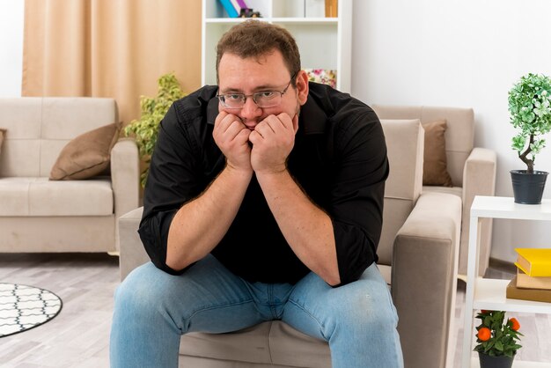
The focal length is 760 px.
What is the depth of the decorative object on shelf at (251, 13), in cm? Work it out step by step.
Edges: (239, 15), (261, 16)
Physical span ≈ 12.7 cm
Span in the image = √((261 − 239)² + (16 − 15)²) = 22 px
Depth = focal length × physical span ÷ span in the image = 760 × 12.7 ÷ 22 = 438.7 cm
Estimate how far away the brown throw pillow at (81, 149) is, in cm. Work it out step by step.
Edges: (49, 179), (120, 124)
Physical span ≈ 45.4 cm
Span in the image = √((120 − 49)² + (179 − 124)²) = 90 px
Depth = focal length × physical span ÷ span in the image = 760 × 45.4 ÷ 90 = 383.4 cm
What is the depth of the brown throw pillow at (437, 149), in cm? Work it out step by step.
Edges: (437, 120), (437, 186)
Physical span ≈ 32.5 cm
Span in the image = 186 − 120 = 66 px
Depth = focal length × physical span ÷ span in the image = 760 × 32.5 ÷ 66 = 374.2 cm
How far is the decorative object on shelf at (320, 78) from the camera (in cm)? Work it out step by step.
Edges: (305, 70), (336, 73)
Physical span ≈ 17.6 cm
Span in the image = √((336 − 305)² + (73 − 70)²) = 31 px
Depth = focal length × physical span ÷ span in the image = 760 × 17.6 ÷ 31 = 431.5 cm
